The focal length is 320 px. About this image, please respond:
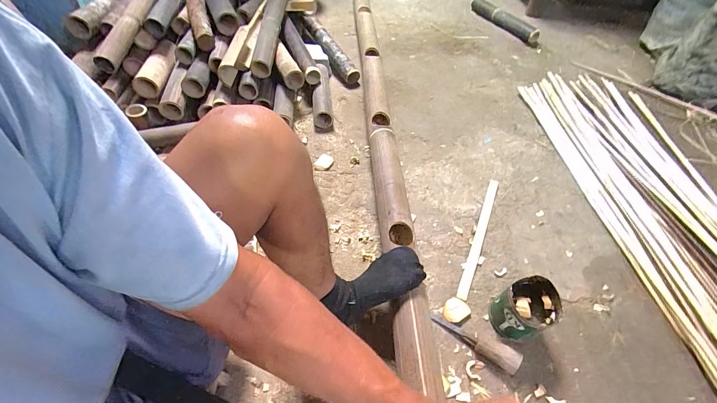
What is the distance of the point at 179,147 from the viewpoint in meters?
0.31

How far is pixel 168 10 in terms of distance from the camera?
1.03 metres

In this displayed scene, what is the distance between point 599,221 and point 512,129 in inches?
15.44

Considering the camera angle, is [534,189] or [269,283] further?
[534,189]

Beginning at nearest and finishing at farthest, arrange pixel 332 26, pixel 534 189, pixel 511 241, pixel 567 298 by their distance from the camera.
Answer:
pixel 567 298, pixel 511 241, pixel 534 189, pixel 332 26

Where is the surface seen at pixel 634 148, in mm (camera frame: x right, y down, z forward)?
(900, -172, 1044)

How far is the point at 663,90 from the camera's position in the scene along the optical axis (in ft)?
3.97

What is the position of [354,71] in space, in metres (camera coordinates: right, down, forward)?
(-0.017, -0.490, 1.211)

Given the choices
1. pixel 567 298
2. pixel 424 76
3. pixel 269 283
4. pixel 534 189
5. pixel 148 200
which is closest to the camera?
pixel 148 200

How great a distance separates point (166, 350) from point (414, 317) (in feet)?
1.29

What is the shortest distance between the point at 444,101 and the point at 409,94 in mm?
133

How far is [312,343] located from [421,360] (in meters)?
0.32

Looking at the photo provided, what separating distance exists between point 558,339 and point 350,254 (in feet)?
1.57

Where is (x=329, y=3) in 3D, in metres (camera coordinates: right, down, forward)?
(-0.155, -1.071, 1.733)

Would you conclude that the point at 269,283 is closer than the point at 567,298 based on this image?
Yes

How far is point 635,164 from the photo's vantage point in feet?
3.25

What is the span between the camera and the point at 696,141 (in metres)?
1.07

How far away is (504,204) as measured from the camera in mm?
892

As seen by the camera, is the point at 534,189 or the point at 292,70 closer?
the point at 534,189

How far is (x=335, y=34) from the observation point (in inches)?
61.11

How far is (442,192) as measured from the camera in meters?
0.91

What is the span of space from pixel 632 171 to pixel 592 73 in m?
0.51

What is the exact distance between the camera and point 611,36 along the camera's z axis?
1457mm
